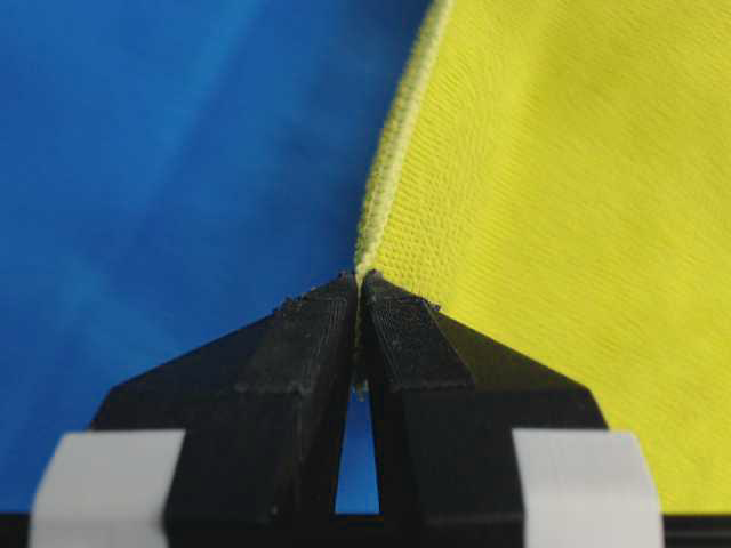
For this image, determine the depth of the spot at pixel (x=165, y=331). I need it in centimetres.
19 centimetres

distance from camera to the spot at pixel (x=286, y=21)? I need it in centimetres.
21 centimetres

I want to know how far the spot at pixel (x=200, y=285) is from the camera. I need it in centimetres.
19 centimetres

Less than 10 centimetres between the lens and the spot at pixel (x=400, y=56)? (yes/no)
no

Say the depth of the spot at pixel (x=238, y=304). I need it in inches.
8 inches

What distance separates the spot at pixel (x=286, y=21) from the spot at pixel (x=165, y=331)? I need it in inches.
4 inches

